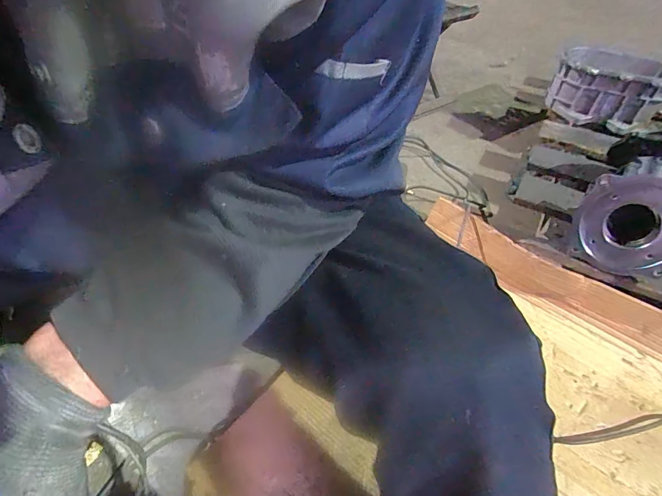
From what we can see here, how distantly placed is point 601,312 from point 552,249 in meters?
0.134

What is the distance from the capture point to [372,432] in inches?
9.20

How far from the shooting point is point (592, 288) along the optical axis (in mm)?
665

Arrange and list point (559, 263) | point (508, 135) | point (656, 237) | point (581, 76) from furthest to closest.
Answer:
1. point (508, 135)
2. point (581, 76)
3. point (559, 263)
4. point (656, 237)

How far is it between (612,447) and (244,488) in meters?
0.526

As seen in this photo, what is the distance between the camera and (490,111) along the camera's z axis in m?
1.302

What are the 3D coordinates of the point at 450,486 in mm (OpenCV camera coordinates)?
(67, 134, 211)

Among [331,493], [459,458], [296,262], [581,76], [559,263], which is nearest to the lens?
[459,458]

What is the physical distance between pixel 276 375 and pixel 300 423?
0.087m

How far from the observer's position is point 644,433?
56.3 centimetres

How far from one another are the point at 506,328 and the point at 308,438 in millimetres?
431

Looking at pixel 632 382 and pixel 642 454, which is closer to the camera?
pixel 642 454

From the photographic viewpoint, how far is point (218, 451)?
54.4 centimetres

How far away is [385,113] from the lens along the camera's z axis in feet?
0.793

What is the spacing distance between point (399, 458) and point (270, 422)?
396 mm

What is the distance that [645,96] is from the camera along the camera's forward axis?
908 mm

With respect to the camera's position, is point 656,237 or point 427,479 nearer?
point 427,479

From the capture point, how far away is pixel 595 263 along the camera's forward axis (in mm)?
646

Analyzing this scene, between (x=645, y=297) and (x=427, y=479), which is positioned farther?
(x=645, y=297)

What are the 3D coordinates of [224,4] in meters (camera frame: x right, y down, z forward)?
(-0.039, -0.088, 0.142)

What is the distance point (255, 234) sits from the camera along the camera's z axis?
0.252 metres

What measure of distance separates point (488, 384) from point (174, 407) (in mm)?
535

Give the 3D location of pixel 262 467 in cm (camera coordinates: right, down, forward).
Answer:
(-9.8, 31.4, 53.2)
